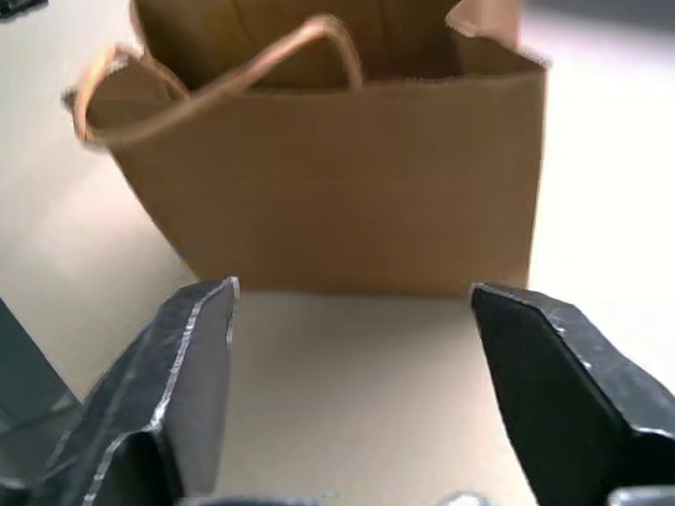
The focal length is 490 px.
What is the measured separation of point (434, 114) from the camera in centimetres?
18.2

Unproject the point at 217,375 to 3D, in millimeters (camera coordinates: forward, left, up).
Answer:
(77, 19, -19)

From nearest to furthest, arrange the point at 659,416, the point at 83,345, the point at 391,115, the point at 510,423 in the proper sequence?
1. the point at 659,416
2. the point at 510,423
3. the point at 391,115
4. the point at 83,345

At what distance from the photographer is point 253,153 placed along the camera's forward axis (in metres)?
0.210

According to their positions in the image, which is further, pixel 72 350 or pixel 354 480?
pixel 72 350

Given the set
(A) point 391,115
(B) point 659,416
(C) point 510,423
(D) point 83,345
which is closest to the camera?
(B) point 659,416

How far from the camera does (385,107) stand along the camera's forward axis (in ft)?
0.600

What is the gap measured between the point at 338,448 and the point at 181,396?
0.204 metres

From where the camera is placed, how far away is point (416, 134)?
19.0cm

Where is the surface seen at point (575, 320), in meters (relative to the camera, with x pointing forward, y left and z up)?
(0.075, -0.036, -0.010)

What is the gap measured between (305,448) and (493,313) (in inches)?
7.35

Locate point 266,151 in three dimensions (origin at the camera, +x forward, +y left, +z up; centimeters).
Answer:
(20.9, 3.1, 4.4)

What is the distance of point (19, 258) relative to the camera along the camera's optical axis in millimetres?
398

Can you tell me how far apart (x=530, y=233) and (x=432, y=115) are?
77mm

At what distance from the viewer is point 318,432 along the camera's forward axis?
0.255 metres

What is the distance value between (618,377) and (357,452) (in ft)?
0.657

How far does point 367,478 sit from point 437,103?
6.88 inches

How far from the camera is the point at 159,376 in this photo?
0.062 m

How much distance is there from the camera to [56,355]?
1.099ft

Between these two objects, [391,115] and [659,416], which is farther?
[391,115]

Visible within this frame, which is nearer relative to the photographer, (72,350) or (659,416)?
(659,416)

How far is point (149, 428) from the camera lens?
2.22 inches

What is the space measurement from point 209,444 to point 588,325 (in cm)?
5.8
